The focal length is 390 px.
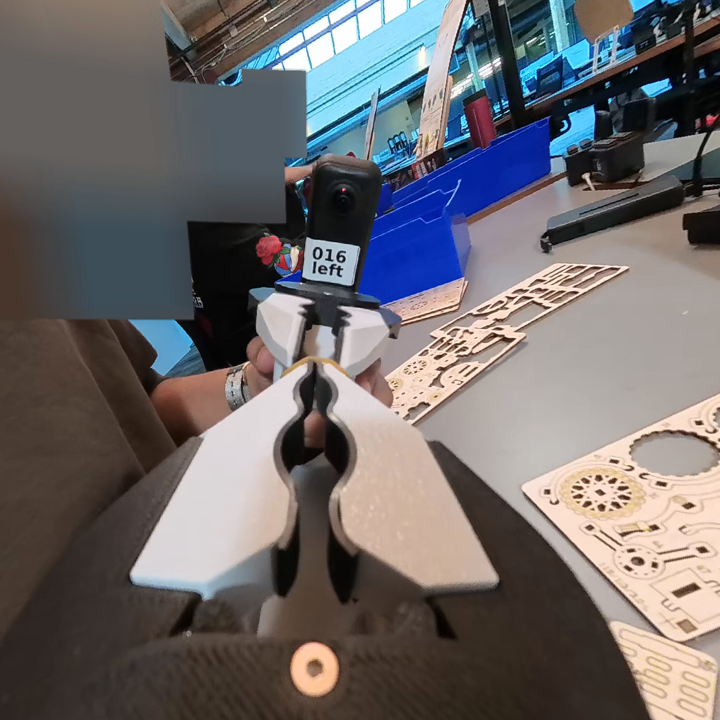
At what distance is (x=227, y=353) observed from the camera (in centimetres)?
117.0

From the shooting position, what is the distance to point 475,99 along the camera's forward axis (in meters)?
1.093

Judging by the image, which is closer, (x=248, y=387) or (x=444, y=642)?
(x=444, y=642)

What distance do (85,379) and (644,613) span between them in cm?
32.0

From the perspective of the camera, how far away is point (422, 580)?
0.205 feet

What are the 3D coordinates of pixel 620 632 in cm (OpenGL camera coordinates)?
(9.5, -10.2, -14.6)

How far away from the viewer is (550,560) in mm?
69

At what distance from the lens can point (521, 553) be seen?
2.73 inches

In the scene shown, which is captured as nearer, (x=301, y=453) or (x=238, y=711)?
(x=238, y=711)

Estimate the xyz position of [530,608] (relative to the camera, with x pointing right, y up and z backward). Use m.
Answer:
(0.026, -0.039, -0.060)

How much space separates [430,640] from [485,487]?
3.8 cm

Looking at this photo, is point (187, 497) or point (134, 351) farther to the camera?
point (134, 351)

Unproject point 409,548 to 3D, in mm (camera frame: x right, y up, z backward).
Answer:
(8, -34, -68)

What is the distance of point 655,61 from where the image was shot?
2173mm

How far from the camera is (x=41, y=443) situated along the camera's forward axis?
0.640 ft

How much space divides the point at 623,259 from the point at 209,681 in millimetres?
491

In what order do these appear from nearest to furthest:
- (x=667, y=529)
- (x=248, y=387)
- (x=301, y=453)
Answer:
(x=301, y=453) → (x=667, y=529) → (x=248, y=387)

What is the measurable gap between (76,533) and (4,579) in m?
0.039

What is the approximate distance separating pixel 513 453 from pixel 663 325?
0.156 m

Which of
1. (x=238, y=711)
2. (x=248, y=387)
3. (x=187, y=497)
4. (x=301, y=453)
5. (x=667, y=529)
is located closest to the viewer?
(x=238, y=711)

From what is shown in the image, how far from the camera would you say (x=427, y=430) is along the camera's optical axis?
307 mm

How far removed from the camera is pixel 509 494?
22.3 centimetres

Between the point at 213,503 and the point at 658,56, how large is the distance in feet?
9.379
